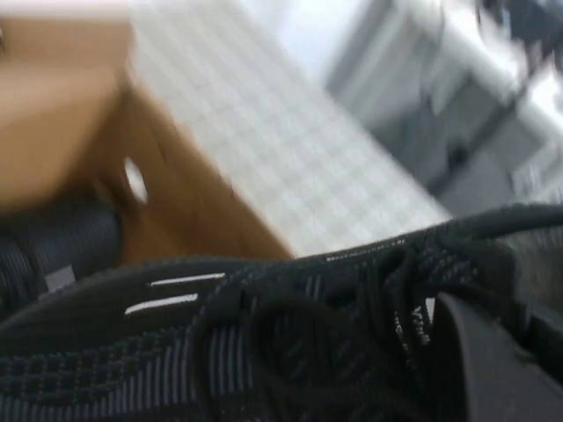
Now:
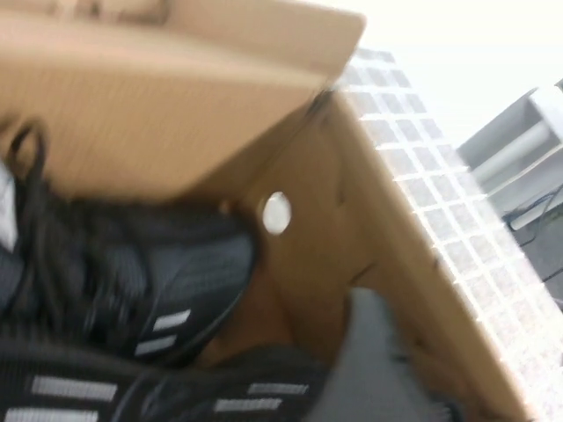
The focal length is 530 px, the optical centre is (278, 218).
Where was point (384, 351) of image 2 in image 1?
on the gripper
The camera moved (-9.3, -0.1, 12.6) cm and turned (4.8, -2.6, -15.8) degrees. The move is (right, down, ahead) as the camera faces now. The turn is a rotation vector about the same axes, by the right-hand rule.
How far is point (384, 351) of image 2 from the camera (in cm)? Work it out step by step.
In image 1: it moves with the camera, so can't triangulate
Depth ≈ 9.8 cm
